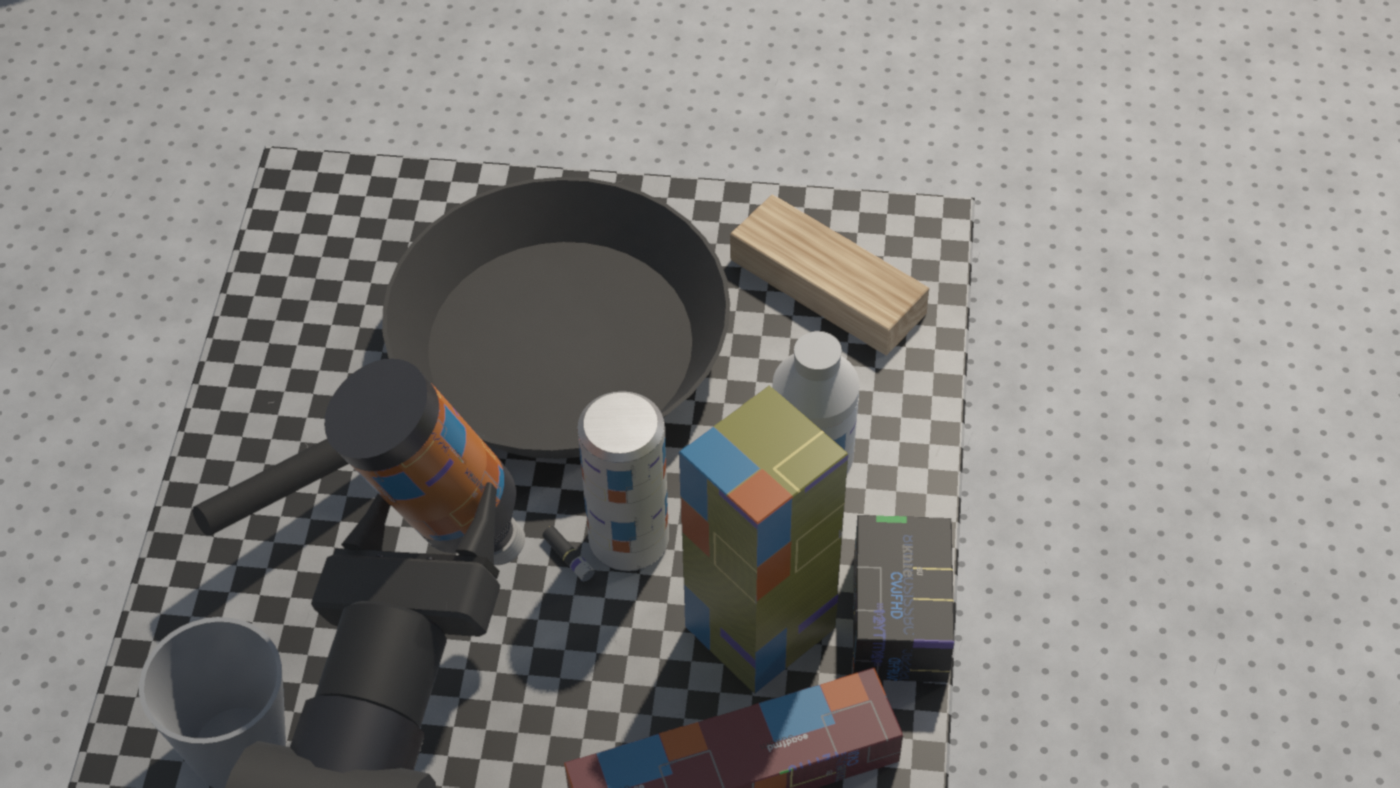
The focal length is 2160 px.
estimated 3D distance, the bottle near (420, 455) to the pan near (536, 320): 1 foot
the cup near (215, 693) → the spot at (730, 568) length: 1 foot
the spot at (651, 437) camera depth: 4 feet
distance camera to the pan near (536, 320): 5 feet
camera range to the spot at (559, 621): 5 feet
measured depth of the battery near (568, 553): 5 feet
